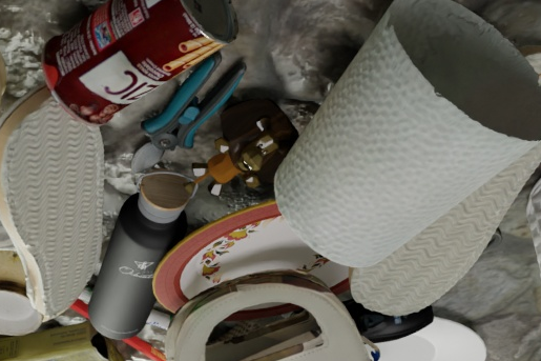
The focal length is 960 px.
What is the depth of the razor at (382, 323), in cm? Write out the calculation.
Edge pixels: (344, 307), (434, 315)
True size across the view ~ 9.0 cm
Size in pixels = sqrt((434 - 344)**2 + (315 - 307)**2) = 90 px
Depth = focal length * true size / size in pixels = 960 * 9.0 / 90 = 96.0 cm
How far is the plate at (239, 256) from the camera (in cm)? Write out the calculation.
Edge pixels: (153, 288), (349, 268)
True size across the view ~ 17.8 cm
Size in pixels = sqrt((349 - 153)**2 + (288 - 268)**2) = 197 px
Depth = focal length * true size / size in pixels = 960 * 17.8 / 197 = 86.7 cm
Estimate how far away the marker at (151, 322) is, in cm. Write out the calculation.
Edge pixels: (77, 300), (169, 326)
True size across the view ~ 10.0 cm
Size in pixels = sqrt((169 - 77)**2 + (326 - 300)**2) = 96 px
Depth = focal length * true size / size in pixels = 960 * 10.0 / 96 = 100.0 cm
